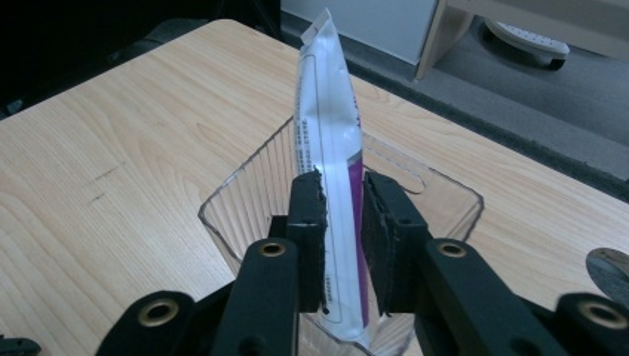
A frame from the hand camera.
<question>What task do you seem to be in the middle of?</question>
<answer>Moving a white and purple packet into or out of a clear basket</answer>
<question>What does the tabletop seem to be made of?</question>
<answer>Wood or wood-effect laminate</answer>
<question>What distance is there between the spot at (610, 270) and the spot at (123, 27), in meters?</question>
<answer>roughly 1.665 metres</answer>
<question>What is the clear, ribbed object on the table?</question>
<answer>A transparent basket or tray</answer>
<question>I want to know how far the spot at (451, 98) is from the spot at (83, 88). Measure in meters.</question>
<answer>roughly 1.320 metres</answer>
<question>What is the depth value of the spot at (245, 193), in meters?</question>
<answer>roughly 0.176 metres</answer>
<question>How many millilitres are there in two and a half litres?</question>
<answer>There are 2,500 millilitres in two and a half litres.</answer>
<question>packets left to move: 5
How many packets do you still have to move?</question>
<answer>I still have 5 packets to move.</answer>
